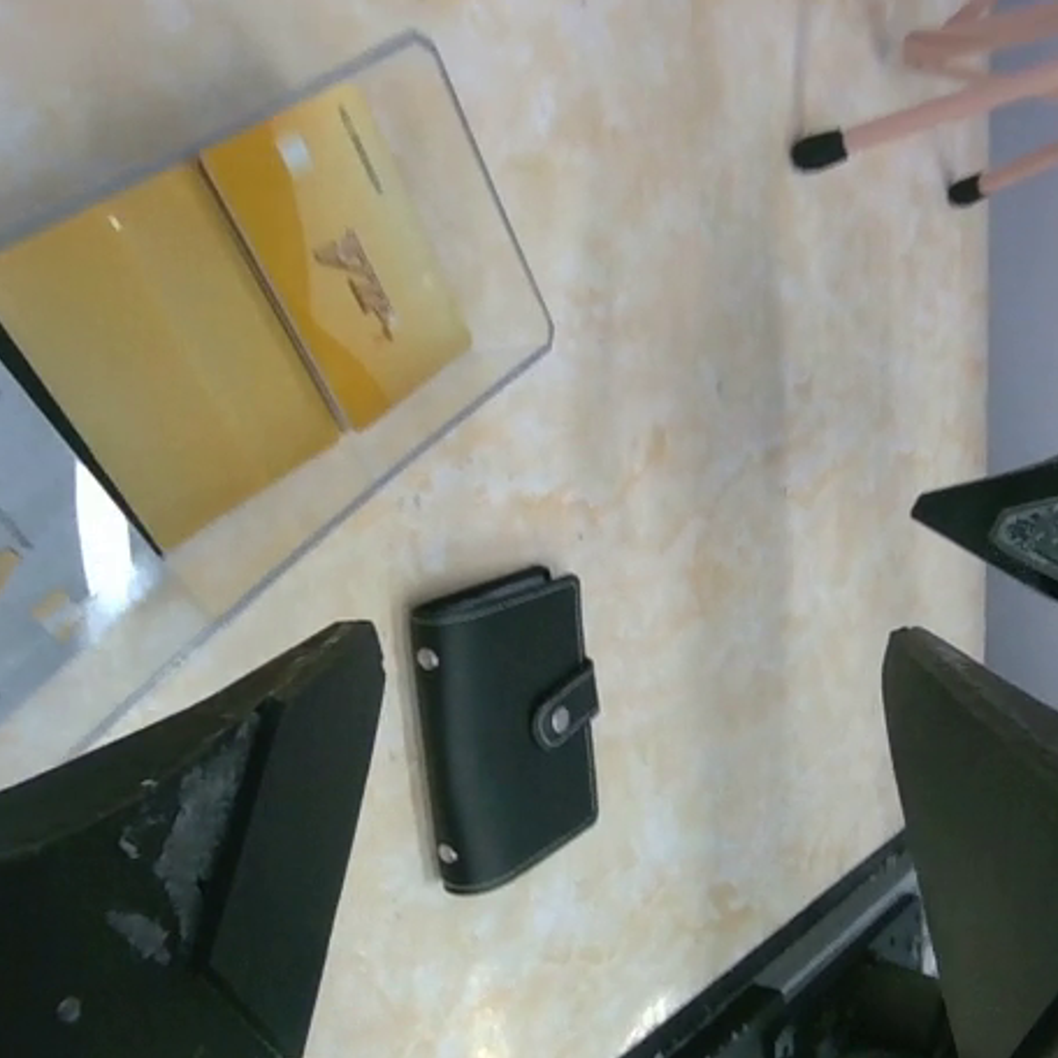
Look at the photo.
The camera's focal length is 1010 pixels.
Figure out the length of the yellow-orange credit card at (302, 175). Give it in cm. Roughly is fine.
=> Approximately 8 cm.
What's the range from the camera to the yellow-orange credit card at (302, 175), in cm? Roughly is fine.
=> Looks like 27 cm.
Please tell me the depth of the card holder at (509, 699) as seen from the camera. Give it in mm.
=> Its depth is about 367 mm.
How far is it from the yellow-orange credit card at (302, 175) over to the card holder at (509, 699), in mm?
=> That's roughly 191 mm.
